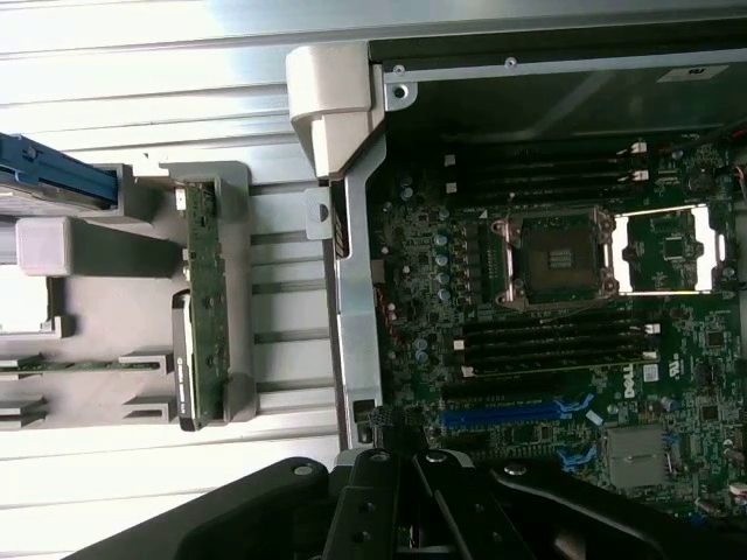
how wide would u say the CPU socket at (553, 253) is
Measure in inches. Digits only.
3.3
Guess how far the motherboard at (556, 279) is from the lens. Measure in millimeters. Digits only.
353
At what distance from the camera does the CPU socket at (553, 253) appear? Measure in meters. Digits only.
0.353
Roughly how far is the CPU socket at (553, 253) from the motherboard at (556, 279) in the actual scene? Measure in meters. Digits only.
0.020
